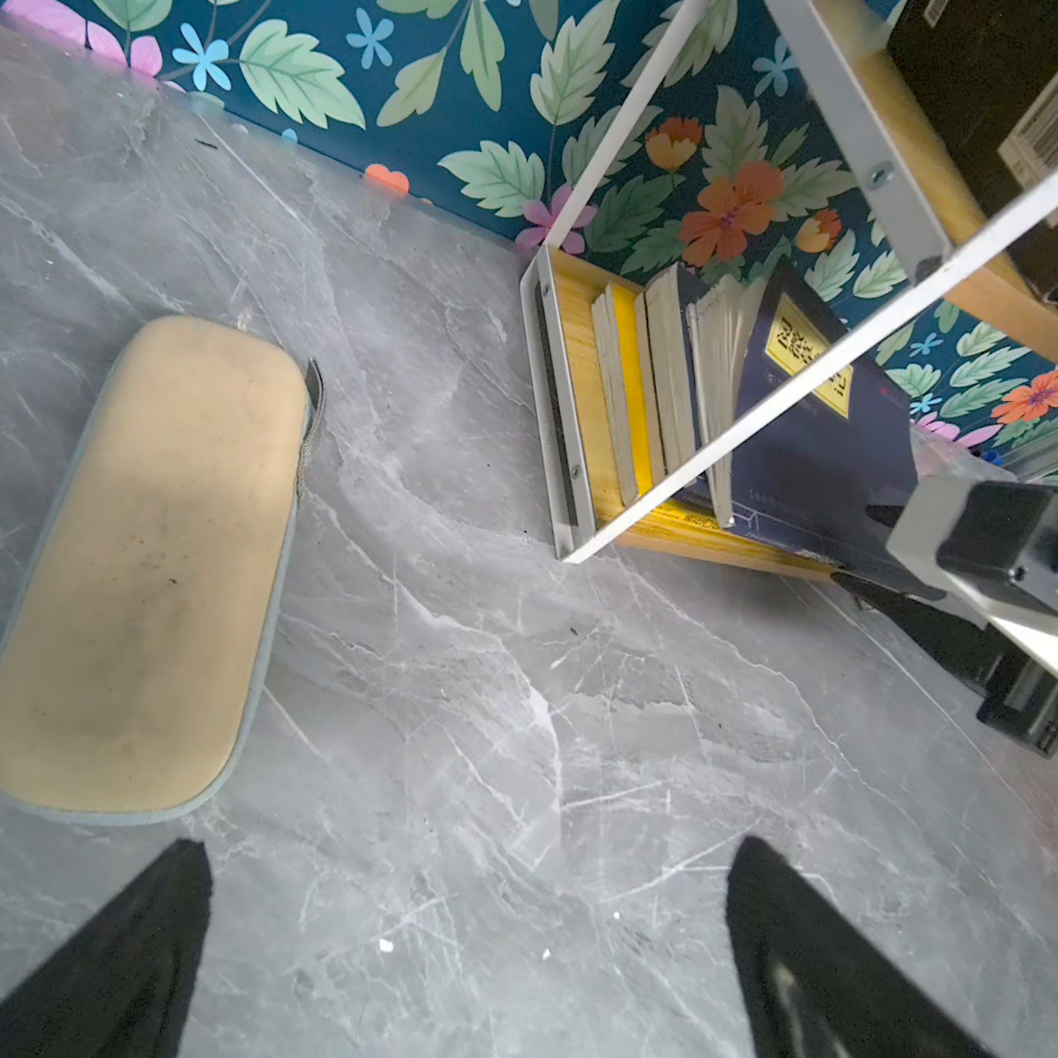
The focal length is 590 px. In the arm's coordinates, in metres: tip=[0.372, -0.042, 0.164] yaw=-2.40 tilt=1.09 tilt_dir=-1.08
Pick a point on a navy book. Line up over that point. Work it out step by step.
Navy book: pixel (827, 439)
Going straight down, the gripper lands at: (279, 912)
Gap right in the image ~ 0.258 m
Gap up in the image ~ 0.221 m
Image right, in the arm's axes = (cos(yaw), sin(yaw)) = (cos(-2.40), sin(-2.40)) = (-0.737, -0.675)
Image up, in the arm's axes = (-sin(yaw), cos(yaw)) = (0.675, -0.737)
Move = gap right * image right + gap up * image up = 0.258 * (-0.737, -0.675) + 0.221 * (0.675, -0.737) = (-0.041, -0.337) m
New position = tip + move = (0.372, -0.042) + (-0.041, -0.337) = (0.331, -0.379) m
Length of the move = sqrt((-0.041)**2 + (-0.337)**2) = 0.339 m
Already lined up (within 0.02 m)? 0.339 >= 0.02, so no
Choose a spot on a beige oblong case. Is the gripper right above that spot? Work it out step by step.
Beige oblong case: pixel (146, 568)
Going straight down, the gripper lands at: (279, 912)
Gap right in the image ~ -0.067 m
Gap up in the image ~ 0.087 m
Image right, in the arm's axes = (cos(yaw), sin(yaw)) = (cos(-2.40), sin(-2.40)) = (-0.737, -0.675)
Image up, in the arm's axes = (-sin(yaw), cos(yaw)) = (0.675, -0.737)
Move = gap right * image right + gap up * image up = -0.067 * (-0.737, -0.675) + 0.087 * (0.675, -0.737) = (0.108, -0.019) m
New position = tip + move = (0.372, -0.042) + (0.108, -0.019) = (0.480, -0.061) m
Length of the move = sqrt(0.108**2 + (-0.019)**2) = 0.110 m
Lined up (within 0.02 m)? 0.110 >= 0.02, so no
